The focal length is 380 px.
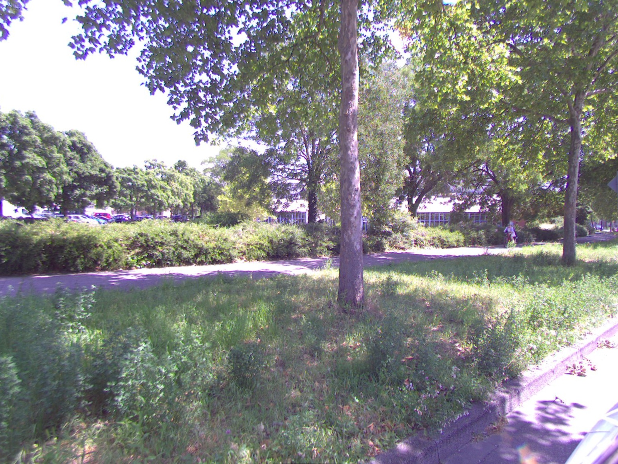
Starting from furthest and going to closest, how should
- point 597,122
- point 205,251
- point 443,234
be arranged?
point 443,234 > point 597,122 > point 205,251

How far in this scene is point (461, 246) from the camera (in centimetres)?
2318

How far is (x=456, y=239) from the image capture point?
22941mm

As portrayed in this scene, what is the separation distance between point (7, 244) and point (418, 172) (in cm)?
3042

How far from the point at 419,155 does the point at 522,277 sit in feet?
69.4

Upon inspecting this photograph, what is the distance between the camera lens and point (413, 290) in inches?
305

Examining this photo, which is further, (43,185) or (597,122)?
(43,185)

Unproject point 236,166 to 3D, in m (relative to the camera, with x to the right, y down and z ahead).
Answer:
(-3.88, -3.41, 20.59)

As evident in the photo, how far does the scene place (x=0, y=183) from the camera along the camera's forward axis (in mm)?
26929

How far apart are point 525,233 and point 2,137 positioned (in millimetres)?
43710

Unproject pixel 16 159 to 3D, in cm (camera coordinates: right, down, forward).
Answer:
(-2124, -502, 2757)

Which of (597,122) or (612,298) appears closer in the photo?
(612,298)

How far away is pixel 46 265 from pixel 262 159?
34.4 ft

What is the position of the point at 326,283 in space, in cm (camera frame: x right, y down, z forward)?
(37, 104, 809)

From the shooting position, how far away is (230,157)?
20340 mm

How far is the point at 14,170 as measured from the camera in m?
30.0

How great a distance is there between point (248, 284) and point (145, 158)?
2461 inches

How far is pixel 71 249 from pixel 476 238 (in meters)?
23.1

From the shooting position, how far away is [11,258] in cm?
911

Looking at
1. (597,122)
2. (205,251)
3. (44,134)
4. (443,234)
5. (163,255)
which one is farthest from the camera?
(44,134)

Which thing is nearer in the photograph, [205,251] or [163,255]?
[163,255]

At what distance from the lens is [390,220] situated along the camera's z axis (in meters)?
20.6

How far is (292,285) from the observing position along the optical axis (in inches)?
318
